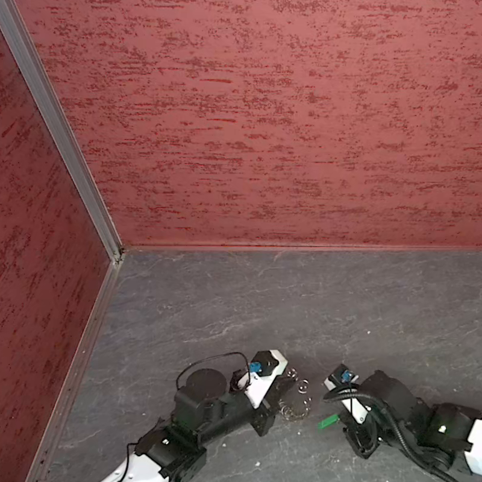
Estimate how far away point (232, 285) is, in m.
1.157
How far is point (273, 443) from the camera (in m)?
0.886
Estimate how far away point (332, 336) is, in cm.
105.5
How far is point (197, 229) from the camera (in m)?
1.221
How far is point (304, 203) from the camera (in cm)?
114.5
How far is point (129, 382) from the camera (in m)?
0.969
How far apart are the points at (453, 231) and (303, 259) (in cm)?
42.7
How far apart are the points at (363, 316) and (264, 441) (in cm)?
39.4
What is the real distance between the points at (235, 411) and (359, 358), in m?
0.417
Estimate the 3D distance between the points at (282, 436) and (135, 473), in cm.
38.8
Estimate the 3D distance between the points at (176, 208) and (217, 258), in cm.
17.0
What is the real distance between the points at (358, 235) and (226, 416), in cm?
72.1
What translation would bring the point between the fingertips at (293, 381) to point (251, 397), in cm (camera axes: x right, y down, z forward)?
-6.4, 0.9, -8.2
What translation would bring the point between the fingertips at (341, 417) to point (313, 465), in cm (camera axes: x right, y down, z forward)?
-5.1, 10.9, 5.0
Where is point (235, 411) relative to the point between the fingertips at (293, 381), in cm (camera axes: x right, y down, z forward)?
-8.6, 2.7, -10.3
